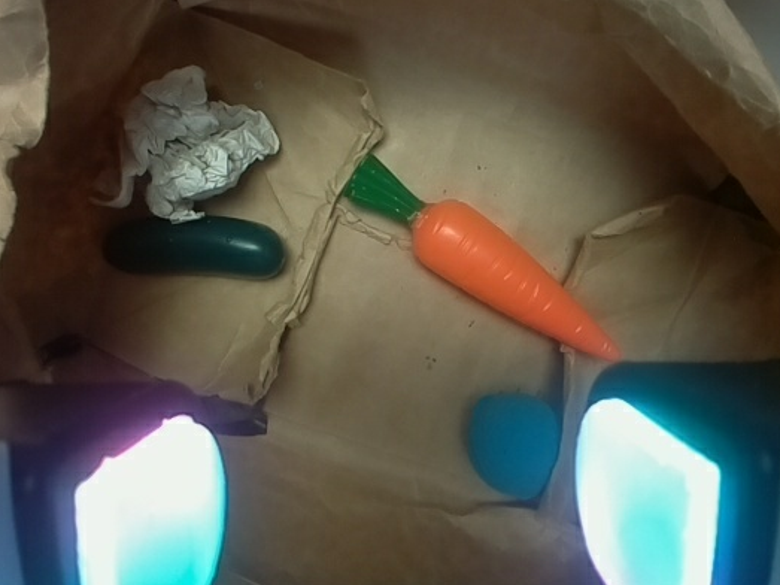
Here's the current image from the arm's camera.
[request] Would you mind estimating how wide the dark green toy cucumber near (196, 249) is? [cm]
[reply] 2.1 centimetres
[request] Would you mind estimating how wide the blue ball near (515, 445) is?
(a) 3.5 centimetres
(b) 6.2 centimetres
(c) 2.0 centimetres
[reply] a
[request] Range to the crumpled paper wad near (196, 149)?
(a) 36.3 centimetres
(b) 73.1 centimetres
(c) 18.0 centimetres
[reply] c
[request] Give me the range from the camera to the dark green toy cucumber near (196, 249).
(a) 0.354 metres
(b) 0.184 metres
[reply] b
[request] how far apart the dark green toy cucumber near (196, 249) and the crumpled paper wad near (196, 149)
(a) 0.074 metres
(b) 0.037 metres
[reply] b
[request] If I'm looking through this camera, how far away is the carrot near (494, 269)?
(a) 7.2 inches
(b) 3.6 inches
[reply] a
